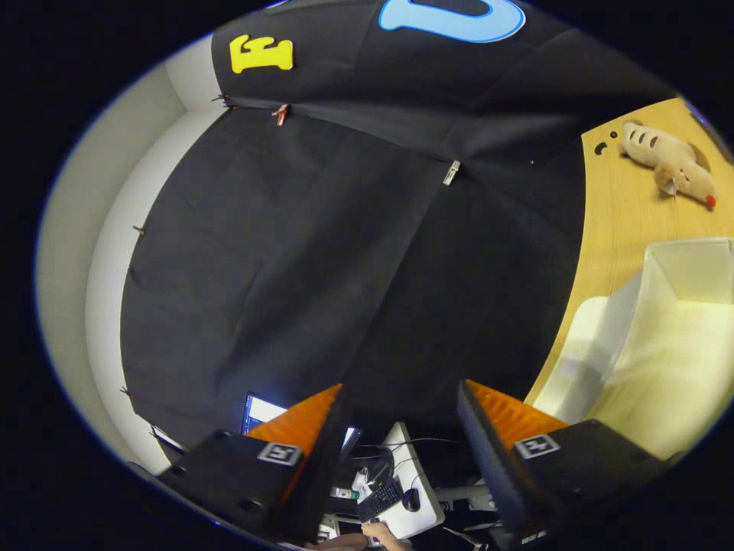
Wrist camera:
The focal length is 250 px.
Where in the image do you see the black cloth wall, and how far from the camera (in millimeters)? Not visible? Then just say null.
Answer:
(336, 252), 770 mm
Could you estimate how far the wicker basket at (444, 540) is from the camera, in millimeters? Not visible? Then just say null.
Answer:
null
